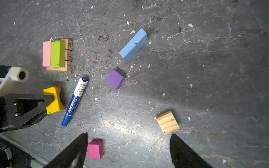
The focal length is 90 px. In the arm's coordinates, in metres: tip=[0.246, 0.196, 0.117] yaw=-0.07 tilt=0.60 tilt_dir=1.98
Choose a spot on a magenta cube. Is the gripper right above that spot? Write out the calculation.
Magenta cube: pixel (95, 149)
Where the gripper would land: (143, 113)
Gap right in the image ≈ -0.106 m
Gap up in the image ≈ -0.079 m
Image right, in the arm's axes = (cos(yaw), sin(yaw)) = (cos(-0.07), sin(-0.07)) = (0.998, -0.070)
Image up, in the arm's axes = (-sin(yaw), cos(yaw)) = (0.070, 0.998)
Move = gap right × image right + gap up × image up = -0.106 × (0.998, -0.070) + (-0.079) × (0.070, 0.998) = (-0.111, -0.071) m
Target = tip + move = (0.246, 0.196) + (-0.111, -0.071) = (0.135, 0.125) m
Distance to move = √((-0.111)² + (-0.071)²) = 0.132 m
Lined up (within 0.02 m)? 0.132 ≥ 0.02, so no
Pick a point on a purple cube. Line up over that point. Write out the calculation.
Purple cube: pixel (116, 78)
Where the gripper would land: (143, 113)
Gap right in the image ≈ -0.055 m
Gap up in the image ≈ 0.067 m
Image right, in the arm's axes = (cos(yaw), sin(yaw)) = (cos(-0.07), sin(-0.07)) = (0.998, -0.070)
Image up, in the arm's axes = (-sin(yaw), cos(yaw)) = (0.070, 0.998)
Move = gap right × image right + gap up × image up = -0.055 × (0.998, -0.070) + 0.067 × (0.070, 0.998) = (-0.050, 0.071) m
Target = tip + move = (0.246, 0.196) + (-0.050, 0.071) = (0.196, 0.267) m
Distance to move = √((-0.050)² + 0.071²) = 0.087 m
Lined up before the move (within 0.02 m)? 0.087 ≥ 0.02, so no
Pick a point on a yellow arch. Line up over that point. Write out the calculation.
Yellow arch: pixel (58, 101)
Where the gripper would land: (143, 113)
Gap right in the image ≈ -0.212 m
Gap up in the image ≈ 0.019 m
Image right, in the arm's axes = (cos(yaw), sin(yaw)) = (cos(-0.07), sin(-0.07)) = (0.998, -0.070)
Image up, in the arm's axes = (-sin(yaw), cos(yaw)) = (0.070, 0.998)
Move = gap right × image right + gap up × image up = -0.212 × (0.998, -0.070) + 0.019 × (0.070, 0.998) = (-0.210, 0.034) m
Target = tip + move = (0.246, 0.196) + (-0.210, 0.034) = (0.036, 0.230) m
Distance to move = √((-0.210)² + 0.034²) = 0.213 m
Lined up before the move (within 0.02 m)? 0.213 ≥ 0.02, so no
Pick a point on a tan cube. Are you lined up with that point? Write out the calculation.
Tan cube: pixel (167, 122)
Where the gripper would land: (143, 113)
Gap right in the image ≈ 0.046 m
Gap up in the image ≈ -0.010 m
Image right, in the arm's axes = (cos(yaw), sin(yaw)) = (cos(-0.07), sin(-0.07)) = (0.998, -0.070)
Image up, in the arm's axes = (-sin(yaw), cos(yaw)) = (0.070, 0.998)
Move = gap right × image right + gap up × image up = 0.046 × (0.998, -0.070) + (-0.010) × (0.070, 0.998) = (0.045, -0.013) m
Target = tip + move = (0.246, 0.196) + (0.045, -0.013) = (0.291, 0.183) m
Distance to move = √(0.045² + (-0.013)²) = 0.047 m
Lined up (within 0.02 m)? 0.047 ≥ 0.02, so no
